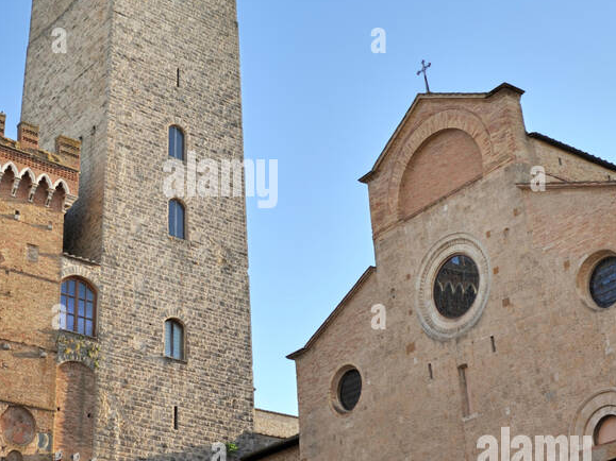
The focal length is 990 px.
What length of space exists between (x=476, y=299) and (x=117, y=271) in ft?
33.7

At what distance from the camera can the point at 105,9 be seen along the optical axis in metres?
30.8

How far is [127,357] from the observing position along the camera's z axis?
26.6 meters

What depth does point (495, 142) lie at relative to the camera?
22833 mm

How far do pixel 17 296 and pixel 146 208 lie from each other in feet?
18.1

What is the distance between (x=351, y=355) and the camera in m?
24.9

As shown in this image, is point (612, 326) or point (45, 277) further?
point (45, 277)

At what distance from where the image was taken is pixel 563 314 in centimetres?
2034

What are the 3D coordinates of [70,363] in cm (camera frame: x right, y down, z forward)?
(-609, 343, 2509)

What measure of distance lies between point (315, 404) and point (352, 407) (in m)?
1.33

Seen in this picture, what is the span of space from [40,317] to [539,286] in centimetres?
1219

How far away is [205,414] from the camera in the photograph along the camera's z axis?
27.9m

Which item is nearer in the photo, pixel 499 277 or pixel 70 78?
pixel 499 277

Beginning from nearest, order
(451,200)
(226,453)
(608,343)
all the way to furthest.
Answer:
(608,343), (451,200), (226,453)

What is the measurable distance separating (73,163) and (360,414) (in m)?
10.3

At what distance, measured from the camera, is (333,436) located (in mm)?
24736

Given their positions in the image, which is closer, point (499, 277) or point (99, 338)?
point (499, 277)

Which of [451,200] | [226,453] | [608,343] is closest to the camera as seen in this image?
[608,343]

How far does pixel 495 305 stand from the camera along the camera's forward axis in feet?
71.4

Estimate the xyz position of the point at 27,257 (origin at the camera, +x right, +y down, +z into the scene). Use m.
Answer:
(-7.24, 0.70, 25.13)

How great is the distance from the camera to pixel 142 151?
29438 millimetres

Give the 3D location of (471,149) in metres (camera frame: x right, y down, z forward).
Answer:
(3.79, -1.90, 23.60)

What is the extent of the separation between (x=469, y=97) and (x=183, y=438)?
38.8ft
